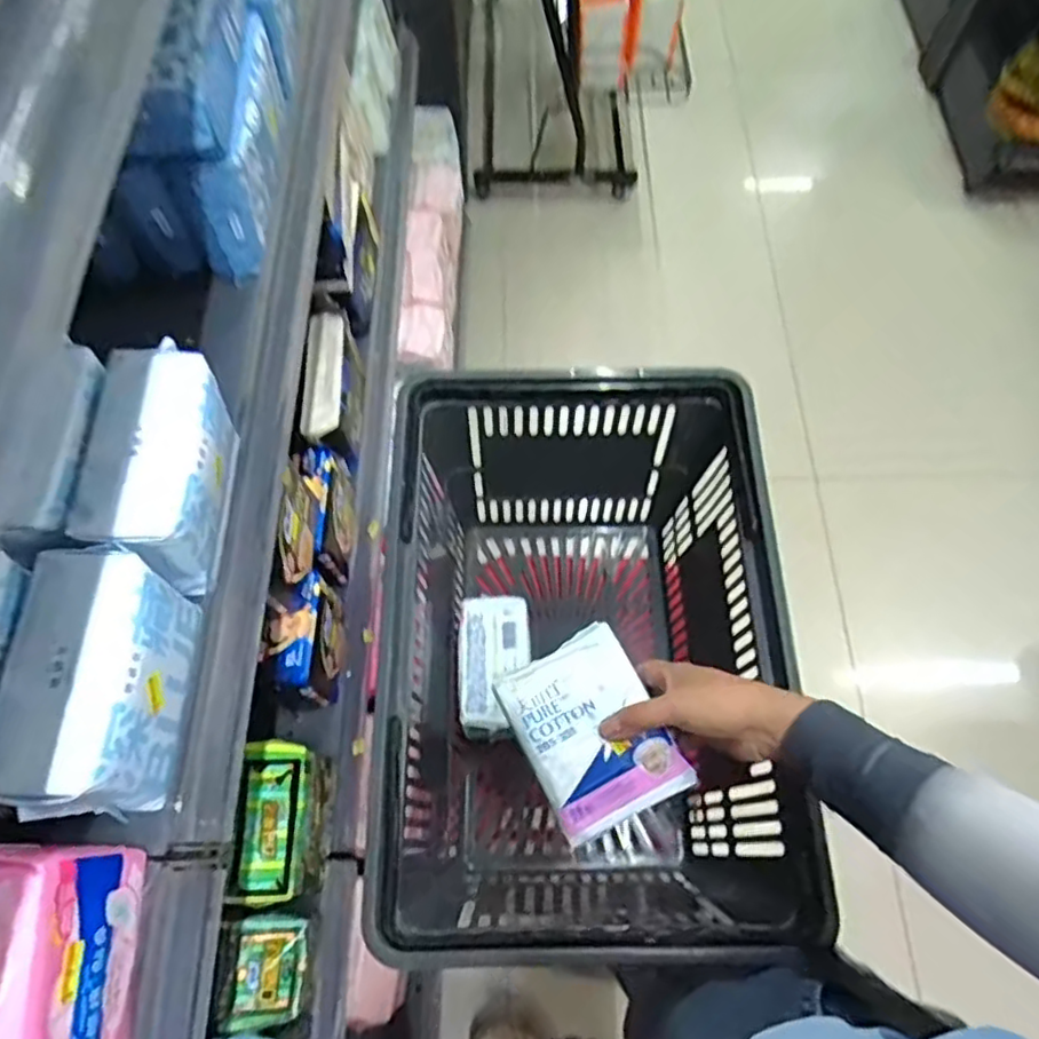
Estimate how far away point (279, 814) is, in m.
0.609
